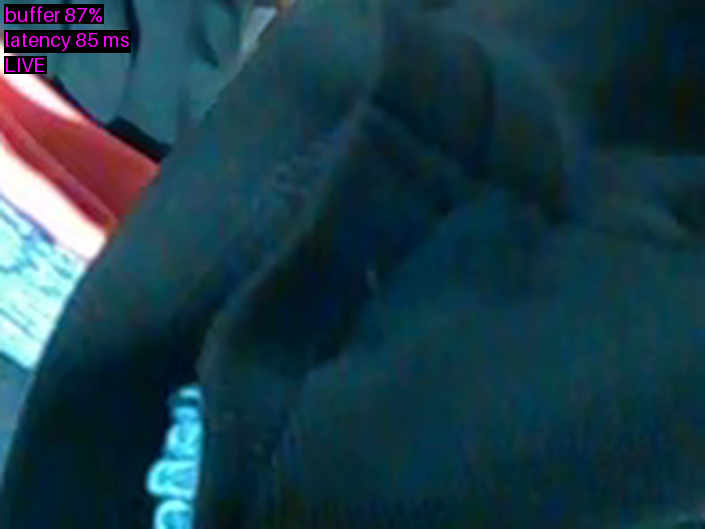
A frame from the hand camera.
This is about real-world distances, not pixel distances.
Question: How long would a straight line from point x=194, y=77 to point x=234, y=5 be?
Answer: 2.0 centimetres.

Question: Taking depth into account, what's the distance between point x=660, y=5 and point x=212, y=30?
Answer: 10.9 centimetres.

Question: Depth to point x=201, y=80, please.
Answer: 28.4 centimetres.

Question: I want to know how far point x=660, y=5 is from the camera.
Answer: 29.2 centimetres.

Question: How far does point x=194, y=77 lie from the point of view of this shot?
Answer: 28.2 centimetres.

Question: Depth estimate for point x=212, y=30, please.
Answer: 27.8 centimetres.

